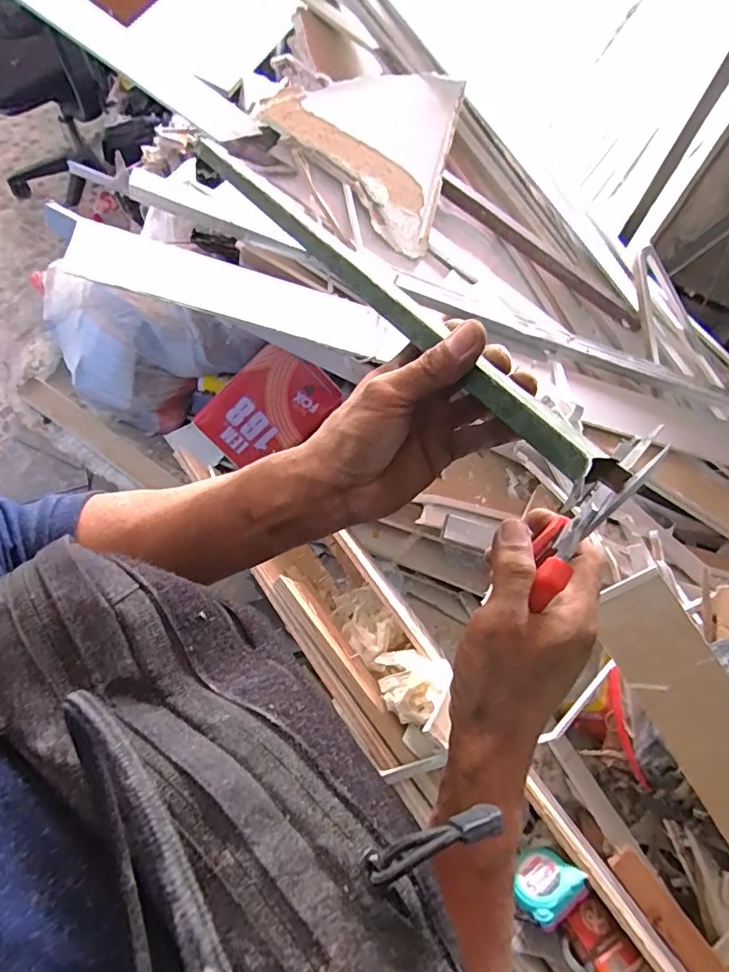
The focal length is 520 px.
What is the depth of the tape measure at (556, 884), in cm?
56.7
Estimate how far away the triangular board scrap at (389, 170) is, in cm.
89.4
